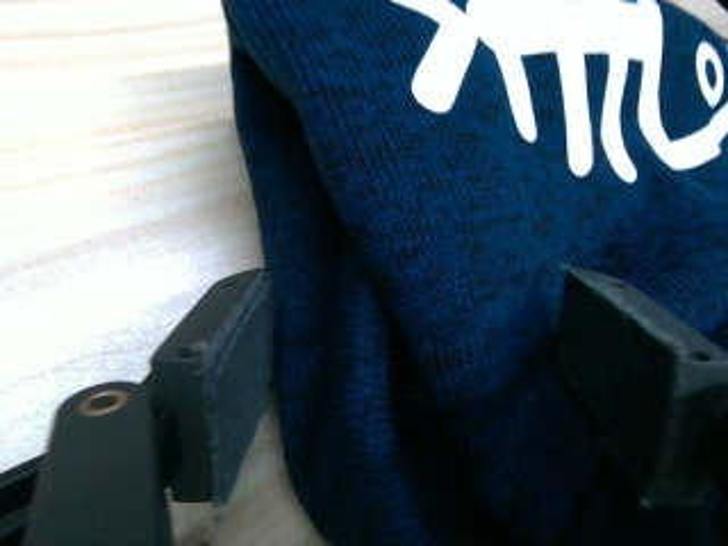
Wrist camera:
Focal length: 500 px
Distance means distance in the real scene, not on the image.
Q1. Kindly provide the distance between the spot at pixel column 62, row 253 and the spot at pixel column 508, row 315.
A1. around 0.096 m

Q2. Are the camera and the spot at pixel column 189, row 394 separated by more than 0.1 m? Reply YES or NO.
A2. NO

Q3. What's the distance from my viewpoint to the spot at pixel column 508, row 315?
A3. around 0.088 m

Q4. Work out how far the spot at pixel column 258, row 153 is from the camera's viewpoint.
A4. around 0.101 m

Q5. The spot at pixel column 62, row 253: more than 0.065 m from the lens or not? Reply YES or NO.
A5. YES

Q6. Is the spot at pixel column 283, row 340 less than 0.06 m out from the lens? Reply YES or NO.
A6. NO

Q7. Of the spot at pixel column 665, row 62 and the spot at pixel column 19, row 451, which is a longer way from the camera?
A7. the spot at pixel column 665, row 62

